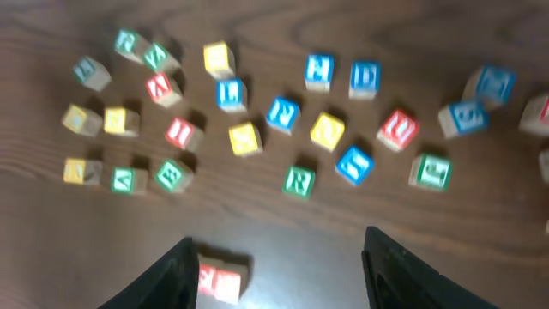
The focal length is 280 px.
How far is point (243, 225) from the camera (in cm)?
34.8
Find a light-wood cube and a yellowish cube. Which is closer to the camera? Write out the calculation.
Light-wood cube: pixel (121, 118), depth: about 36.3 cm
Yellowish cube: pixel (328, 128), depth: about 31.1 cm
Depths: 31.1 < 36.3
Closer to the camera: yellowish cube
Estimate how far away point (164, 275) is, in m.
0.068
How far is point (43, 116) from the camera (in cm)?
42.6
